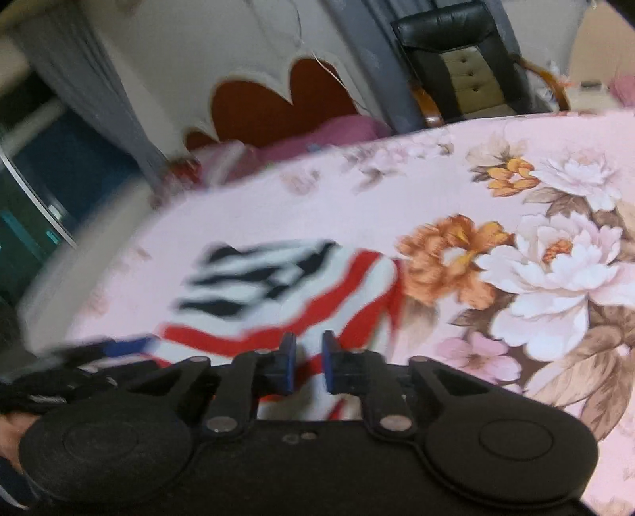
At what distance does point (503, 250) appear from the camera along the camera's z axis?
195mm

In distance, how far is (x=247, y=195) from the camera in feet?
1.758

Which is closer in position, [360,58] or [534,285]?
[534,285]

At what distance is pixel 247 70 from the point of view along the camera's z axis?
1.484 metres

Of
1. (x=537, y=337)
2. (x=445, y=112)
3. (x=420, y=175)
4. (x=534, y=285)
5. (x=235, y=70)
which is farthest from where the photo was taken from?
(x=235, y=70)

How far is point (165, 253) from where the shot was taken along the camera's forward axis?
556 millimetres

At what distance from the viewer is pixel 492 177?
0.812 feet

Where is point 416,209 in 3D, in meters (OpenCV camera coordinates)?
(0.104, -0.061, 0.277)

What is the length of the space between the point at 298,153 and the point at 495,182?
139.2 cm

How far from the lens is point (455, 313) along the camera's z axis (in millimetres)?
188

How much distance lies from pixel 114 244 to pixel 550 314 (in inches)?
87.05

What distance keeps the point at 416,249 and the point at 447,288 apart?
52mm

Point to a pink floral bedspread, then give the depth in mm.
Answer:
(556, 278), 155 mm

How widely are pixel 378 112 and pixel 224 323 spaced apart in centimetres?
156.7

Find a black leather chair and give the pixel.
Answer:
(460, 60)

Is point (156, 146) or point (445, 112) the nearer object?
point (445, 112)

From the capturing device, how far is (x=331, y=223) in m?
0.332

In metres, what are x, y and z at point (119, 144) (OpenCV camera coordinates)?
(-1.398, -0.917, 1.665)

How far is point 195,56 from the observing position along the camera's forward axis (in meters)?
1.484
